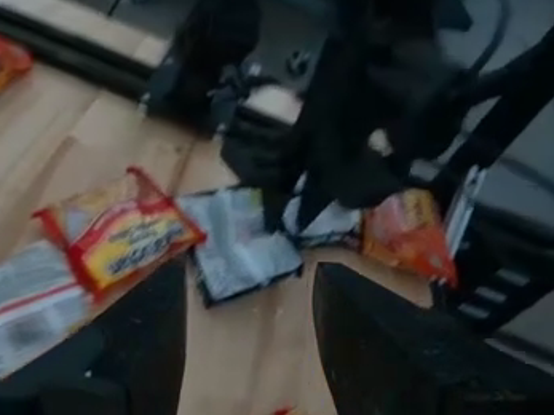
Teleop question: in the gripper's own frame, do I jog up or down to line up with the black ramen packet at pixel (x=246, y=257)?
It's down in the gripper's frame.
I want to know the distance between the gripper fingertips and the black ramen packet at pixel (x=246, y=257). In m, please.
The gap is 0.43 meters.
